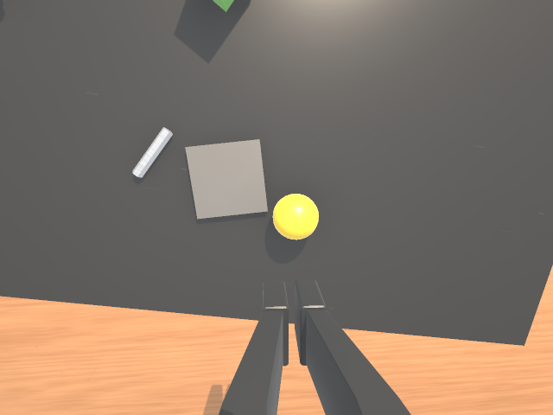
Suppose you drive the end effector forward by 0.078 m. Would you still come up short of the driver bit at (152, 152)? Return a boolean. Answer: True
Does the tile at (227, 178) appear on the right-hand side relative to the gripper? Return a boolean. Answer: False
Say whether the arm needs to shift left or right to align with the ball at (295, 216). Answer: Right
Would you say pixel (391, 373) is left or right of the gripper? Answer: Right
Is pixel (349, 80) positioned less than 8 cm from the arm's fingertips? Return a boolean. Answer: False
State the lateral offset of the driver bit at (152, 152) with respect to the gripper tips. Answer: 11 cm to the left
